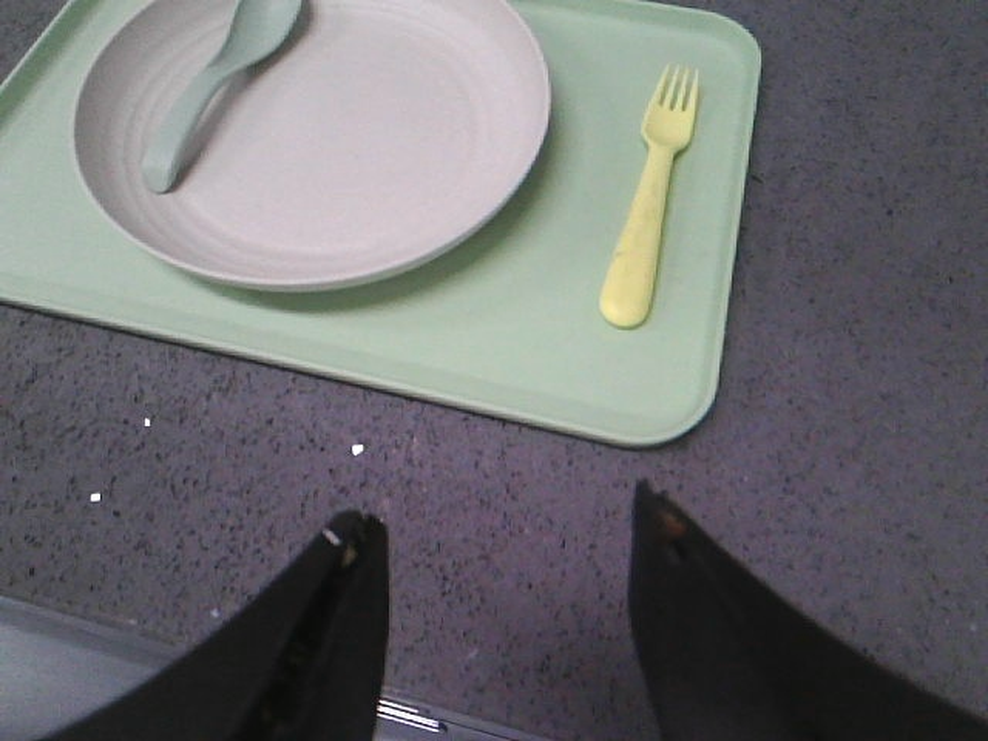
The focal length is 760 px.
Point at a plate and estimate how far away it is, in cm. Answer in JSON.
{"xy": [368, 147], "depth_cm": 38.8}
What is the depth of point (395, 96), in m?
0.41
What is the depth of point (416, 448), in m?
0.31
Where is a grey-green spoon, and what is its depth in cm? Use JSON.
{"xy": [263, 23], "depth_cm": 42.3}
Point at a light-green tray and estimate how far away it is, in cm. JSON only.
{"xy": [496, 331], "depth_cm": 33.7}
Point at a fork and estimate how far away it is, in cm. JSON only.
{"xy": [670, 115], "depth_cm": 39.3}
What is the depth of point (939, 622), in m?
0.28
